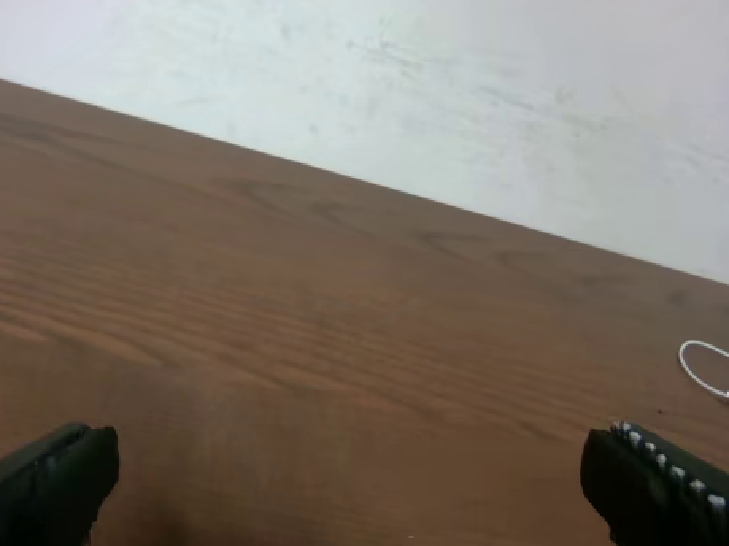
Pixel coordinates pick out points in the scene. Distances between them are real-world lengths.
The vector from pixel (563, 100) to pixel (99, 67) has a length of 49.9 centimetres.
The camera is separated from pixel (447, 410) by 34.9 centimetres.
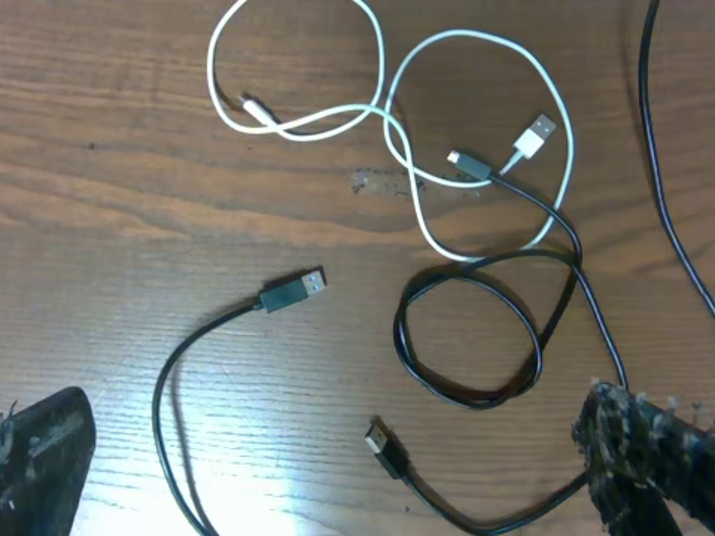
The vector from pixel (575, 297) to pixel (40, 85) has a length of 36.1 centimetres.
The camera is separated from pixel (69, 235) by 28.9 centimetres.
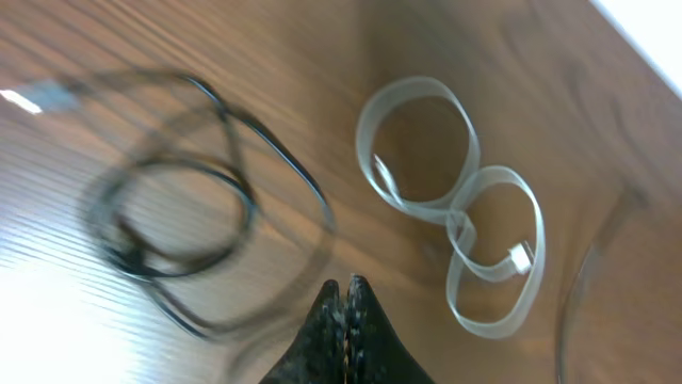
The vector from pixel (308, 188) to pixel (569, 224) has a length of 28.6 centimetres.
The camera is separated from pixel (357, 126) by 27.0 centimetres.
